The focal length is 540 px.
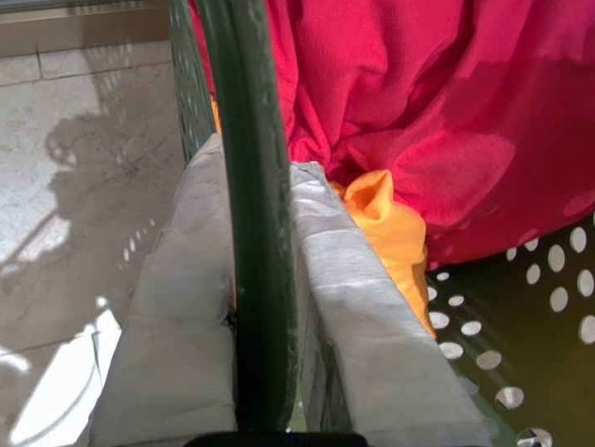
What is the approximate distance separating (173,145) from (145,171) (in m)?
0.056

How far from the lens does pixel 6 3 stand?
21.50 inches

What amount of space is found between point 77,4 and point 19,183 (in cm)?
24.8

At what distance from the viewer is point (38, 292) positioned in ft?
2.170

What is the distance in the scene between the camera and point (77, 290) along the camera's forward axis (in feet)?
2.225

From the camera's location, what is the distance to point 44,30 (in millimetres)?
627

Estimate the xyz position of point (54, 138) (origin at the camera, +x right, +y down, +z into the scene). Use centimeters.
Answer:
(-33.5, -11.7, 69.0)

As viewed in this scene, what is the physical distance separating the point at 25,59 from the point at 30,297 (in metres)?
0.329

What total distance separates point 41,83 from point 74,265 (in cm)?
25.9

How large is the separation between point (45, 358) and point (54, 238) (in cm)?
15.6

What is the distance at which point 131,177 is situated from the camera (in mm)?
721

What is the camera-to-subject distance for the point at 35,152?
680 millimetres

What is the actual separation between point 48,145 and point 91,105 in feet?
0.270

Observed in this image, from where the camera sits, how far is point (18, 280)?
65.4 centimetres

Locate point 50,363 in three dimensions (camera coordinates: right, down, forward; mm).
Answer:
(-319, 182, 657)

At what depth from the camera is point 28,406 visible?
0.643 meters

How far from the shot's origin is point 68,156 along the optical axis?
695 millimetres

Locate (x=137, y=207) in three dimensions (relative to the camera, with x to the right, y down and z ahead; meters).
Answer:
(-0.223, -0.022, 0.718)
